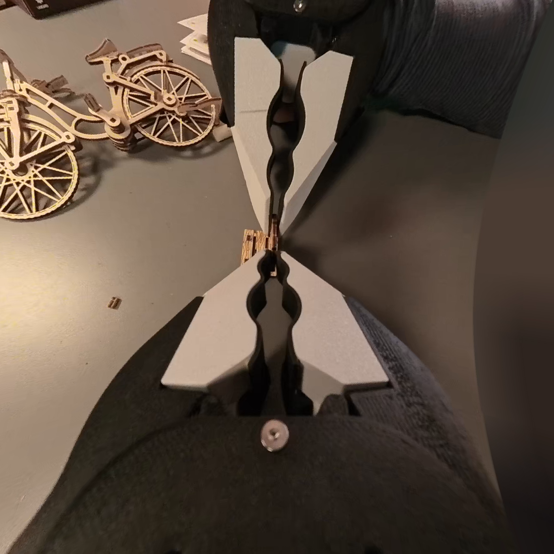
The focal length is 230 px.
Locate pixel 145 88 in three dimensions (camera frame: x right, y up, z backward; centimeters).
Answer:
(-9.9, 14.2, -17.5)

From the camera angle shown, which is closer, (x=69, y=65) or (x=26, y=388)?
(x=26, y=388)

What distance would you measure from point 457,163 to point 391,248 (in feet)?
0.434

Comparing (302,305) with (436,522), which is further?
(302,305)

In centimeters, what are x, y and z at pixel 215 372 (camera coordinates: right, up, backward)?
(-1.8, -2.8, -6.7)

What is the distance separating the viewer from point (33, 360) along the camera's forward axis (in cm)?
12.8

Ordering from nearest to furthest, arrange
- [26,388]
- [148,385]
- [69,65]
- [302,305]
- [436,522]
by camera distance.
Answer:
[436,522] < [148,385] < [302,305] < [26,388] < [69,65]

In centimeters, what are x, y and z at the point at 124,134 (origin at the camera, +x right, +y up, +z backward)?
(-11.0, 10.3, -16.8)

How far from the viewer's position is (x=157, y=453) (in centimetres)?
4.7

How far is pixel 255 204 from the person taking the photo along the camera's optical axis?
0.488ft

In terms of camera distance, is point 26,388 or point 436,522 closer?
point 436,522

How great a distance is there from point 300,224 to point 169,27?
27.6 centimetres

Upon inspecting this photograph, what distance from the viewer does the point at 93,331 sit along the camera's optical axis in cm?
13.7

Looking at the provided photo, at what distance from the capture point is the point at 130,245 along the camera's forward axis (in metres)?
0.158

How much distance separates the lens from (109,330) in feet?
0.452

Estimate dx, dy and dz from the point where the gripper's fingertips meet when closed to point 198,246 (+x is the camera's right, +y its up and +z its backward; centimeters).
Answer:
(-5.6, 0.6, -1.2)

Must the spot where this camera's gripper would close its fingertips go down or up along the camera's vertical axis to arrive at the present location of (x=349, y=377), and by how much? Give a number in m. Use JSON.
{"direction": "down", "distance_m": 0.044}

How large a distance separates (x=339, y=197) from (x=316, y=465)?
0.618 feet

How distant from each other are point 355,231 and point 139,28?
0.311m

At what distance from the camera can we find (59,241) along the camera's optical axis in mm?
154

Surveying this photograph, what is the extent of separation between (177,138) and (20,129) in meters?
0.098

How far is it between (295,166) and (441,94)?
195mm

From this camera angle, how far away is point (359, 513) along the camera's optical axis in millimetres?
40

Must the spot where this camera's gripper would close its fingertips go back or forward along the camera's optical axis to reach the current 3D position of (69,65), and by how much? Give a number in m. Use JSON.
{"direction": "forward", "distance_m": 0.061}

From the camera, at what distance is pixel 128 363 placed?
69 millimetres

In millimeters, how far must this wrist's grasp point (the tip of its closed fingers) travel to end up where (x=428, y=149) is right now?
204

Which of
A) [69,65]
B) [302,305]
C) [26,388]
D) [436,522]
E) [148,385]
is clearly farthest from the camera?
[69,65]
